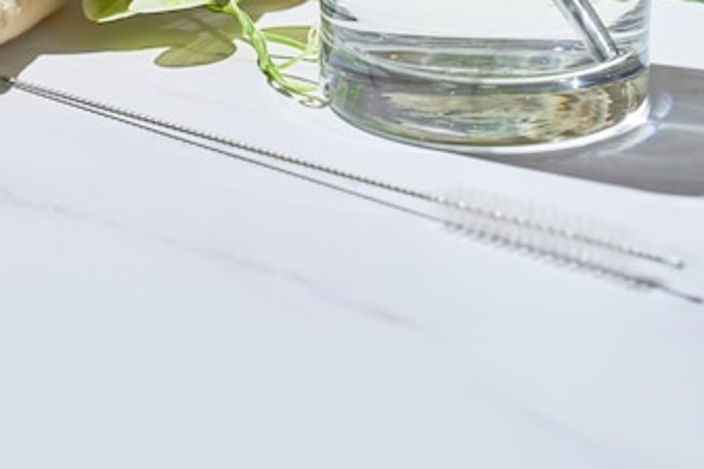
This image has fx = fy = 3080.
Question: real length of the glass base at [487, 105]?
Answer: about 72 millimetres

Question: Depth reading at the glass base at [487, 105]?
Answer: about 697 millimetres

